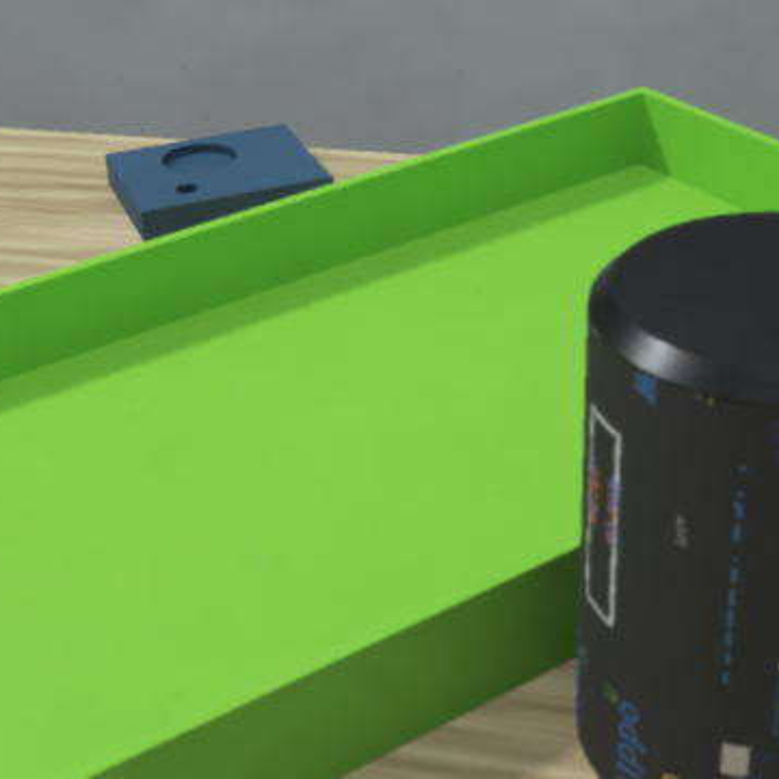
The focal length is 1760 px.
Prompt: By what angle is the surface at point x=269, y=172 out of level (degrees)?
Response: 0°.

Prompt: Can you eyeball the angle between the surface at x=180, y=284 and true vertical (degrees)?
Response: 0°.

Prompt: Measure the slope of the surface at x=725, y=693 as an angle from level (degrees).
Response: 90°.

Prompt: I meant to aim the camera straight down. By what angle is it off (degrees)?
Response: 60°.

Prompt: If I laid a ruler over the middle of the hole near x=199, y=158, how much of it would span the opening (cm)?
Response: 3 cm.

